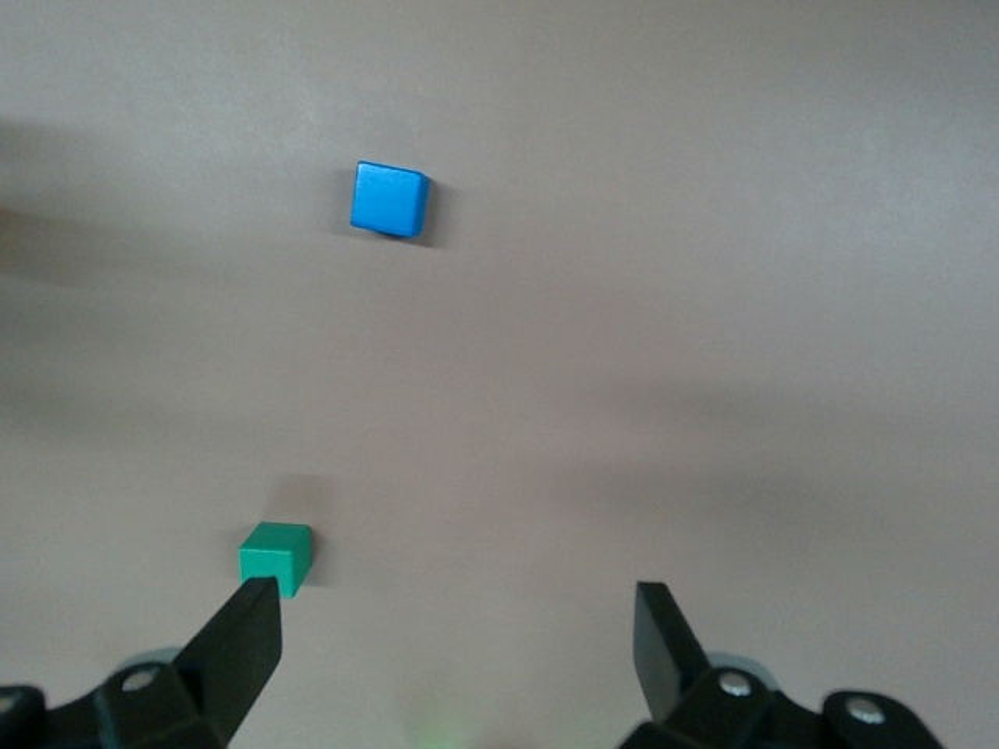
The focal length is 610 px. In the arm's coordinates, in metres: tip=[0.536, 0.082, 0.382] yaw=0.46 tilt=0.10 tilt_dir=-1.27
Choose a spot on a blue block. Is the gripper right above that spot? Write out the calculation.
Blue block: pixel (391, 194)
Spot straight below the gripper: (493, 352)
Gap right in the picture: about -0.075 m
Gap up in the picture: about 0.134 m
Picture right, in the arm's axes = (cos(yaw), sin(yaw)) = (cos(0.46), sin(0.46)) = (0.896, 0.444)
Picture up, in the arm's axes = (-sin(yaw), cos(yaw)) = (-0.444, 0.896)
Move = gap right * picture right + gap up * picture up = -0.075 * (0.896, 0.444) + 0.134 * (-0.444, 0.896) = (-0.127, 0.087) m
Target = tip + move = (0.536, 0.082) + (-0.127, 0.087) = (0.409, 0.169) m
Distance to move = sqrt((-0.127)^2 + 0.087^2) = 0.154 m
Lined up (within 0.02 m)? 0.154 >= 0.02, so no
